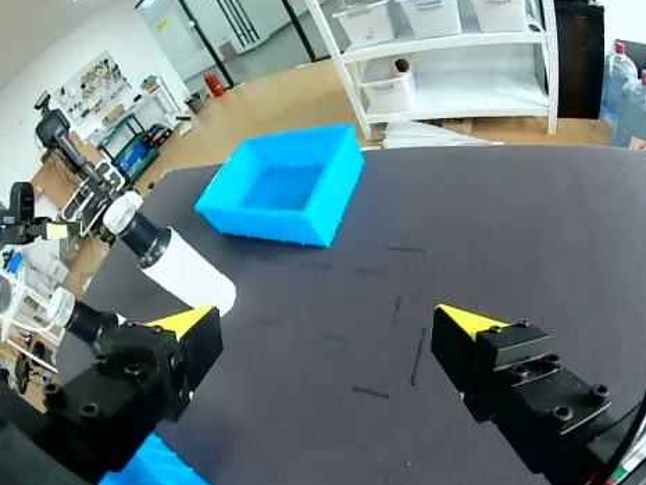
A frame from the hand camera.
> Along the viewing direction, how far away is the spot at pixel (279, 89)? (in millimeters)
3055
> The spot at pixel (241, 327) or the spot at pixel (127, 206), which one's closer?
spot at pixel (127, 206)
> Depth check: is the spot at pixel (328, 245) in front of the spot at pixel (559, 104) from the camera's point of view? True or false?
True
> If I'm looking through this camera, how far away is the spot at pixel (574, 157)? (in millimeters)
278
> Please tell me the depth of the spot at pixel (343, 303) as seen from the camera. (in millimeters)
321
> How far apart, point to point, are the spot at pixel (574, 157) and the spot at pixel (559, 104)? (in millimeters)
1272
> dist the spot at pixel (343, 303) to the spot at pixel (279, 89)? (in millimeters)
3330
